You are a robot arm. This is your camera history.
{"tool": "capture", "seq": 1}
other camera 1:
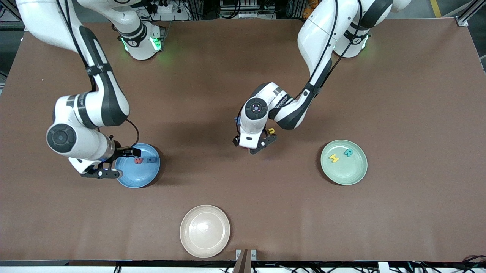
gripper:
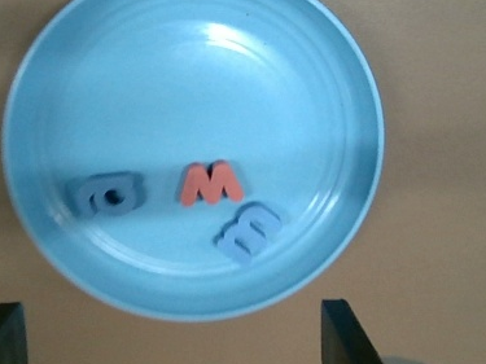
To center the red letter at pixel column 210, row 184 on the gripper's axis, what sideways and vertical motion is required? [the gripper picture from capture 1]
right 14 mm, up 12 mm

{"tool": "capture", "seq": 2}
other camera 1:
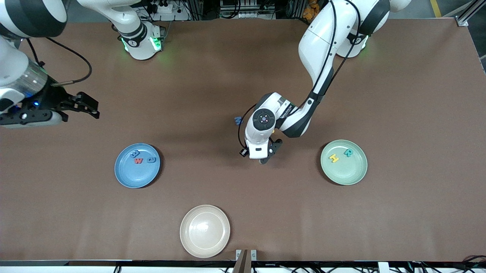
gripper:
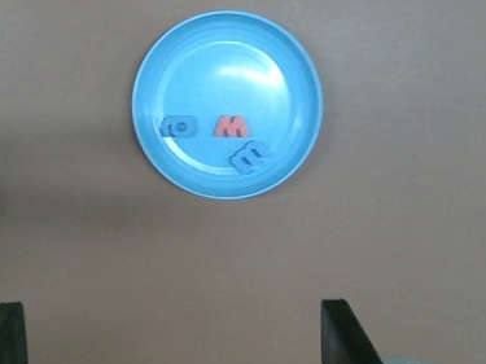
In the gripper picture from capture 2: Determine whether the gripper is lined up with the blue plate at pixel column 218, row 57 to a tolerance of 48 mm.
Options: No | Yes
No

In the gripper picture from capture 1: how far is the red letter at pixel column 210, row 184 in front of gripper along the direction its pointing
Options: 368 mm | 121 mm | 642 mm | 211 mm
121 mm

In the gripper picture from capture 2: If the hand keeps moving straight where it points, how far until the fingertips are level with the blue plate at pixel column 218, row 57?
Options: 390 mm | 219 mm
390 mm

